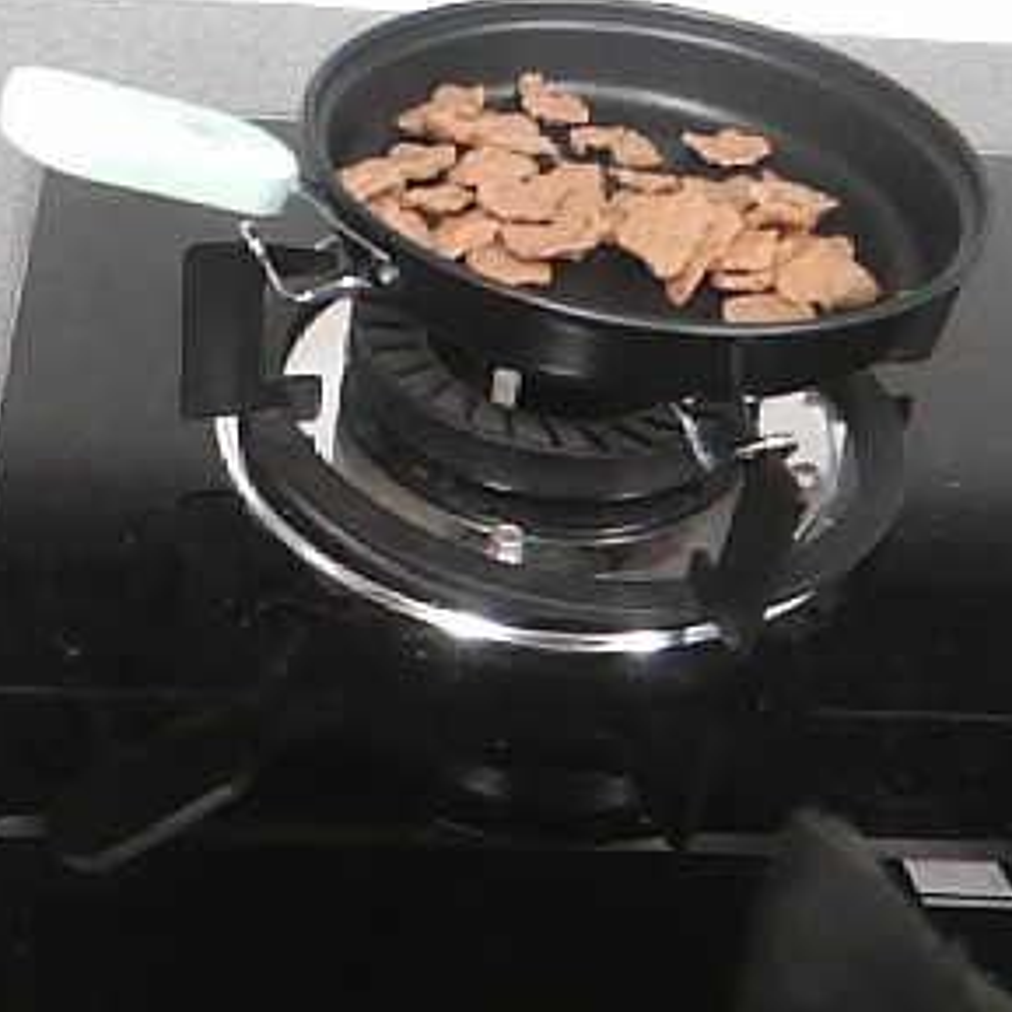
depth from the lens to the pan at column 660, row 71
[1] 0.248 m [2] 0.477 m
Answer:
2
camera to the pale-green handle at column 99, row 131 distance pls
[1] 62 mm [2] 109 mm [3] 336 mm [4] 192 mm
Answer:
3
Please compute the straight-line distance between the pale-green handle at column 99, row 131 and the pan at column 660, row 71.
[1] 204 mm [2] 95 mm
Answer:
1
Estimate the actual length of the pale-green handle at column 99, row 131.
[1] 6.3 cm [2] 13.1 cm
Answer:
1
